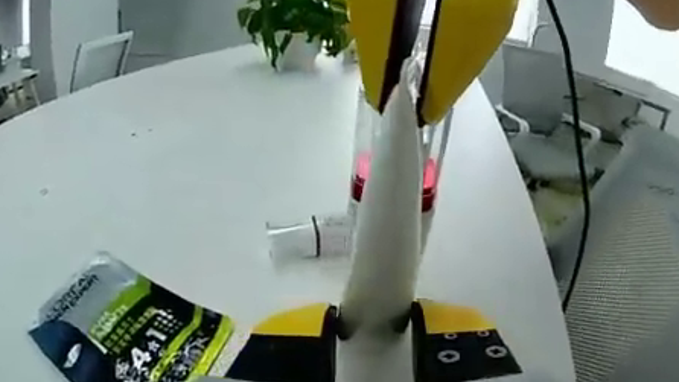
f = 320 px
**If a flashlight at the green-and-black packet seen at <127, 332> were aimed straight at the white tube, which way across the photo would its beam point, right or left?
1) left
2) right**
2

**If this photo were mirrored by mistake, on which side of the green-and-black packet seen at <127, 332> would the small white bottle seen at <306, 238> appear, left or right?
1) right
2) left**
2

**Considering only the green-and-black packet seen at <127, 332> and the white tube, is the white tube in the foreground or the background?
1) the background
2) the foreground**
2

